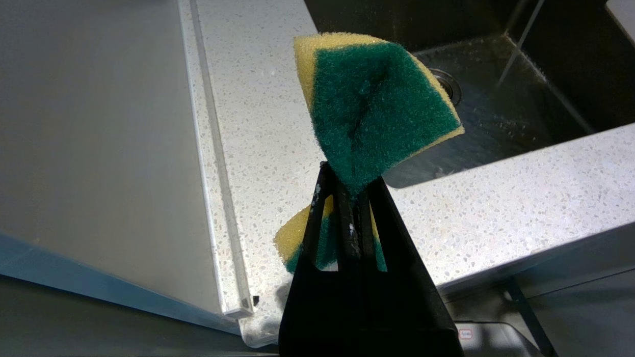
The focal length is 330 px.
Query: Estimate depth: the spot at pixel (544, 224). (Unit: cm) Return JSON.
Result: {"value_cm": 32.3}
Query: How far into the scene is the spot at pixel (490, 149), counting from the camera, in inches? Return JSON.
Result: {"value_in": 24.8}
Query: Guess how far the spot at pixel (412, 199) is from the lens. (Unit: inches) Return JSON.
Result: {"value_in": 13.4}
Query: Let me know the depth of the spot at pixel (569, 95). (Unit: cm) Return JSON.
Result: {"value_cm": 67.3}
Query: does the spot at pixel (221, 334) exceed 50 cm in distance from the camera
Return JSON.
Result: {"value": false}
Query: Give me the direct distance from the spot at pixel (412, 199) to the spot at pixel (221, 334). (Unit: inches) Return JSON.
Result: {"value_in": 8.5}
